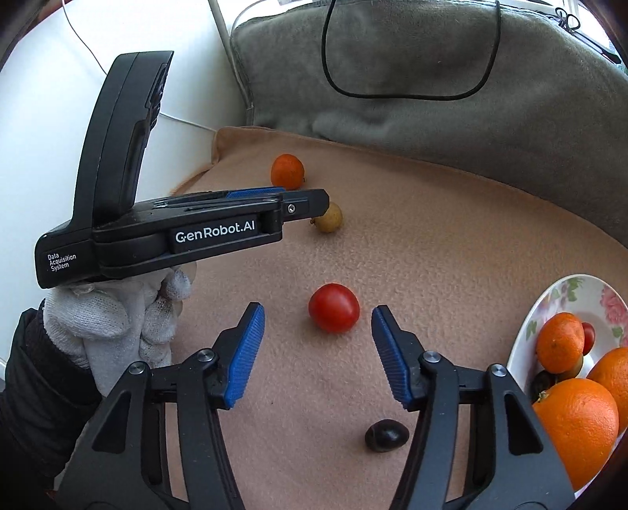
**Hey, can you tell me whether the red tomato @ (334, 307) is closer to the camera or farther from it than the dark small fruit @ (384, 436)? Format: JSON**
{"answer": "farther"}

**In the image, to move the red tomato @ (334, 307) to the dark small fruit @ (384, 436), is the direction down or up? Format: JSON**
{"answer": "down"}

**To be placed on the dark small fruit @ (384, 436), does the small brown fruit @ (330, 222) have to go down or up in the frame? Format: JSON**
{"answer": "down"}

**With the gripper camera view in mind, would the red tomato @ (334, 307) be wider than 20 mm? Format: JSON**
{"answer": true}

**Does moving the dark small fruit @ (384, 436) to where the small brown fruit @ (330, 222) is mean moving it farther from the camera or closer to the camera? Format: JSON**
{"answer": "farther"}

